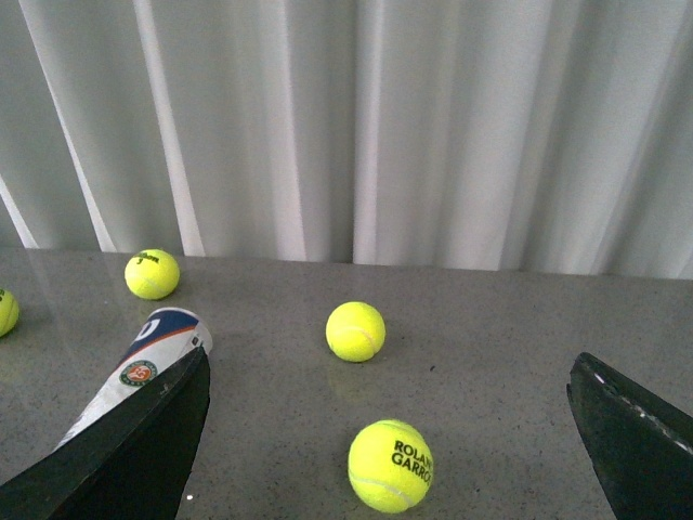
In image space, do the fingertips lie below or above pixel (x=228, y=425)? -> above
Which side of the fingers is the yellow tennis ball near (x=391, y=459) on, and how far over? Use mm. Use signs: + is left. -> -25
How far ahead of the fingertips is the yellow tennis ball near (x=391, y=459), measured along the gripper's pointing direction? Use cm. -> 12.9
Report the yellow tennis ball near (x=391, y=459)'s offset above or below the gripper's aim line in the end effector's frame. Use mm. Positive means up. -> -216
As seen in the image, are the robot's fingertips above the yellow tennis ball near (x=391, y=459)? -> yes
